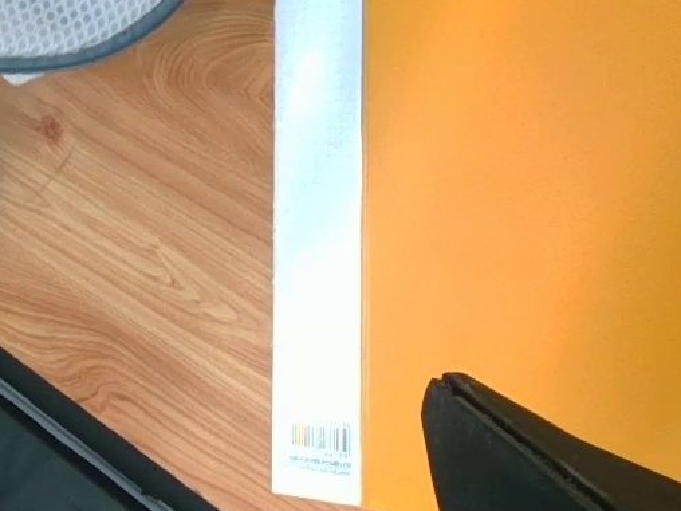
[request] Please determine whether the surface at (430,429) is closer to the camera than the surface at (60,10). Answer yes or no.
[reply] Yes
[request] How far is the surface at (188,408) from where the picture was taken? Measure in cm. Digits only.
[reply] 37.5
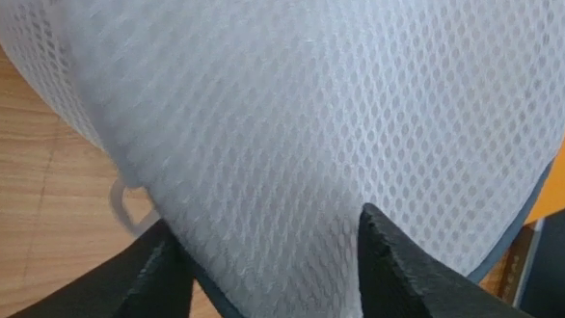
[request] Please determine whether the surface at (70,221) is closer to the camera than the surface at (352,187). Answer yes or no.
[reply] No
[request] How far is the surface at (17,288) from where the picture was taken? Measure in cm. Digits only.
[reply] 24.9
